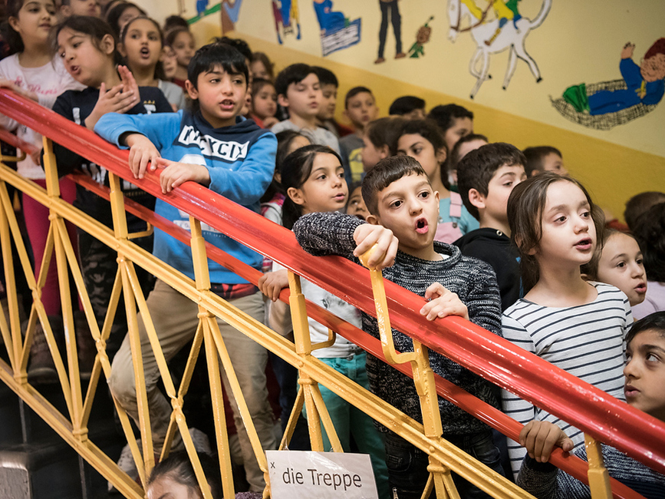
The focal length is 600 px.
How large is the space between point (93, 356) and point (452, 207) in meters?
1.85

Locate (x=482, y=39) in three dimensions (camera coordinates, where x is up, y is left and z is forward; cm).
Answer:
(150, -107, 429)

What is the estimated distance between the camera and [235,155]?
88.2 inches

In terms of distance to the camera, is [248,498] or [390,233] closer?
[390,233]

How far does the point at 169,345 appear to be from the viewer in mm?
2164

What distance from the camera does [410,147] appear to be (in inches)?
132

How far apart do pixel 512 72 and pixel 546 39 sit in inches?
11.8

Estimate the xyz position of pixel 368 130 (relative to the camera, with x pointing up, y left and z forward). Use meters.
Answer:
(0.78, -0.24, 3.97)

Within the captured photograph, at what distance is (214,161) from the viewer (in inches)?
89.0

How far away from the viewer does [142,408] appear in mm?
1864

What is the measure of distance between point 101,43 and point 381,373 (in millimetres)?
2066

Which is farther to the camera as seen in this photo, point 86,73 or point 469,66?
point 469,66

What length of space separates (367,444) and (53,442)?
1125 millimetres

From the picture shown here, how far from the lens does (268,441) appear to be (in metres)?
2.01

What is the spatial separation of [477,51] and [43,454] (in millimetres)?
3723

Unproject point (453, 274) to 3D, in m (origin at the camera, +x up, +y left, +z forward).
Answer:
(-0.07, -0.33, 1.63)

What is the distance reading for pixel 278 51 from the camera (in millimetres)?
5303

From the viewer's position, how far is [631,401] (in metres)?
1.51

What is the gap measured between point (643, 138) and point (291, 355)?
324 centimetres

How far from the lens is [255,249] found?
153 cm

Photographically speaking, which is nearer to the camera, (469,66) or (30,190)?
(30,190)

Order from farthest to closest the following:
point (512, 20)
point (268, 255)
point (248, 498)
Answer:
1. point (512, 20)
2. point (248, 498)
3. point (268, 255)

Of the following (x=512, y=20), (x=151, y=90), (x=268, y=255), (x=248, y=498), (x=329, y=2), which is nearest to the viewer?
(x=268, y=255)
